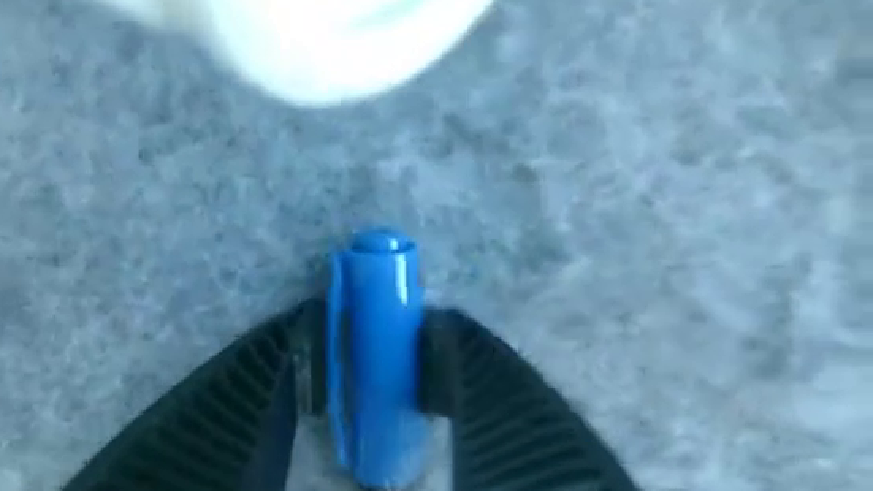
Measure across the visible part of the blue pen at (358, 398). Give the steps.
Actual span ~ 1.4 cm
Edge pixels: (328, 400), (415, 396)
Span in the image = sqrt((415 - 328)**2 + (400 - 396)**2) = 87 px
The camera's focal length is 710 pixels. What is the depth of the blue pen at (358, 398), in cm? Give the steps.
Distance from the camera = focal length * actual span / span in the image = 710 * 1.4 / 87 = 11.4 cm
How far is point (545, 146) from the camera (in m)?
0.12
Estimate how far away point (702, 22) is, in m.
0.11
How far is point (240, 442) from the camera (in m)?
0.09
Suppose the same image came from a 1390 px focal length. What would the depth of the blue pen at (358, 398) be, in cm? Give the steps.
Distance from the camera = focal length * actual span / span in the image = 1390 * 1.4 / 87 = 22.4 cm
